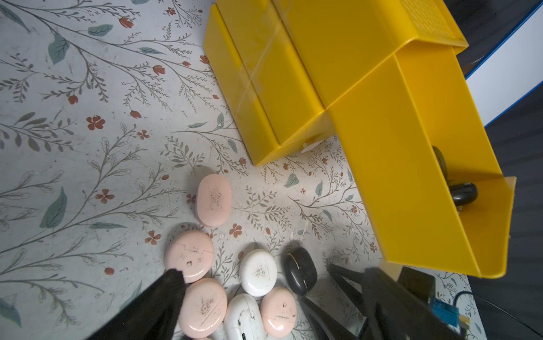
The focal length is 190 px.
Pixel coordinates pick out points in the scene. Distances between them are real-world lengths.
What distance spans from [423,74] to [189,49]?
33.5 centimetres

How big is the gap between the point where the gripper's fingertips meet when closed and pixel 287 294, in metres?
0.175

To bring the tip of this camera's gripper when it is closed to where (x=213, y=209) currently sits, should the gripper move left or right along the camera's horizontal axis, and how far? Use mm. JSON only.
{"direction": "left", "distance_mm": 66}

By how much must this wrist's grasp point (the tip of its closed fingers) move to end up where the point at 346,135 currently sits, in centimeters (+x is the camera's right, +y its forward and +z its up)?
(6.2, 6.3, 7.7)

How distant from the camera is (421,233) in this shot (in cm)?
13.1

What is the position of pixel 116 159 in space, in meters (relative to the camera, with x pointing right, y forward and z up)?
(-0.171, 0.211, 0.010)

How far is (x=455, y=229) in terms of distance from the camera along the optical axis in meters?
0.115

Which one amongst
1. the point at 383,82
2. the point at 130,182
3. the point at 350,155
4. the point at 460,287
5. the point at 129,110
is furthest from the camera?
the point at 460,287

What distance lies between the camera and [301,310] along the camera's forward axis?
0.858 feet

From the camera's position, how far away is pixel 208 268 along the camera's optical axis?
209mm

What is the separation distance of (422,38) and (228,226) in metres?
0.246

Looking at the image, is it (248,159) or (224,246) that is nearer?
(224,246)

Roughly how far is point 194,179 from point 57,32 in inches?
8.67

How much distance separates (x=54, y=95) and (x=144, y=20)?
157mm

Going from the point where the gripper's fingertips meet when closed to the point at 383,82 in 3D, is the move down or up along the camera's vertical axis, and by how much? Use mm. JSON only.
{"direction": "up", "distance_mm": 104}

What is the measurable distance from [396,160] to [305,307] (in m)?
0.209

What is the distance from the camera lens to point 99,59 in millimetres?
233

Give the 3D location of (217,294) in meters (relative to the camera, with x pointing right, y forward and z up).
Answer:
(-0.057, 0.205, -0.125)

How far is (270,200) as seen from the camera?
0.950 feet

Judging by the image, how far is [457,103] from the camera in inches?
8.93

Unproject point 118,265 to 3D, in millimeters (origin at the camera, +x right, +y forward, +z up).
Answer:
(-149, 186, -88)

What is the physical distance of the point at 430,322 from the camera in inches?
2.41

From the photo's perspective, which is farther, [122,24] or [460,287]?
[460,287]

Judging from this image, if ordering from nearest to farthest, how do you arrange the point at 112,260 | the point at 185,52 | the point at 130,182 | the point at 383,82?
the point at 383,82
the point at 112,260
the point at 130,182
the point at 185,52

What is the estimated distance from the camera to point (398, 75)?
0.387ft

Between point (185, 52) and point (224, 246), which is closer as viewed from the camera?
point (224, 246)

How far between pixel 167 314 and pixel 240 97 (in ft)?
0.758
